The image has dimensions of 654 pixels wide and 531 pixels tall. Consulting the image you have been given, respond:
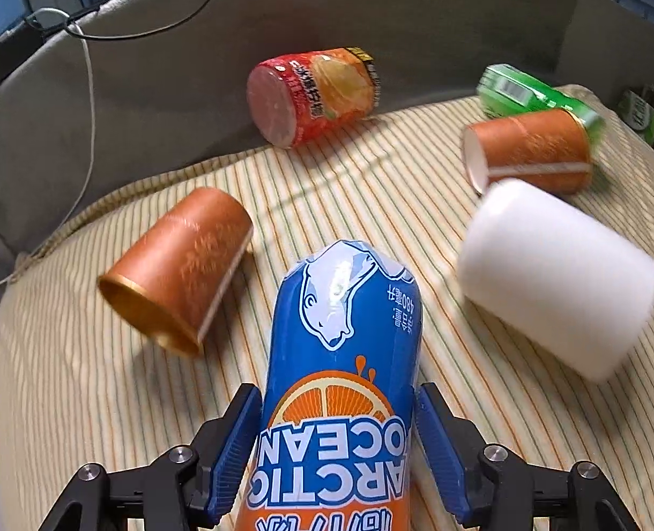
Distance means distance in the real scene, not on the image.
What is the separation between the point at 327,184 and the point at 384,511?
217 millimetres

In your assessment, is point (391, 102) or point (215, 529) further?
point (391, 102)

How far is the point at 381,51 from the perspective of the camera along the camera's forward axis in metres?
0.297

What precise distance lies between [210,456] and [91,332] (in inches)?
7.73

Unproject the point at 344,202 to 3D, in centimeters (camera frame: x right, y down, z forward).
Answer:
(1.2, -4.5, 23.4)

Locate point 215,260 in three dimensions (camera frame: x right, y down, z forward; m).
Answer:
(-0.059, -0.003, 0.167)

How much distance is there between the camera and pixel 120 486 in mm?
58

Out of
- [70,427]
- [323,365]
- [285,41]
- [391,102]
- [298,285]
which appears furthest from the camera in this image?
[391,102]

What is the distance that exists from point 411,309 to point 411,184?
0.143 metres

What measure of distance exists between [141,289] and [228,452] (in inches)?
3.53

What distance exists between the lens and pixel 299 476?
80 millimetres

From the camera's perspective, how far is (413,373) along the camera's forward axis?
4.47 inches

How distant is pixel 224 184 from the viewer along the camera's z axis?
0.872ft

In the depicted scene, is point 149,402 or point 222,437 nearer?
point 222,437

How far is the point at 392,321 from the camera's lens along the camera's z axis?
0.113 metres

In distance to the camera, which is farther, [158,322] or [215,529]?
[158,322]

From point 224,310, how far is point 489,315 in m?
0.158

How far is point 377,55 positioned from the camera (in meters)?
0.300

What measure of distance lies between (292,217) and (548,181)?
18.3cm

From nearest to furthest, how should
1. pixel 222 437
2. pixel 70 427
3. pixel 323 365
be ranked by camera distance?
pixel 222 437
pixel 323 365
pixel 70 427

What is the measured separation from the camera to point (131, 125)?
0.256 metres

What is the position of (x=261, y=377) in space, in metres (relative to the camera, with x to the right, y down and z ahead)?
(-0.036, 0.060, 0.168)

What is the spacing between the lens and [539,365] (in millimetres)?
147
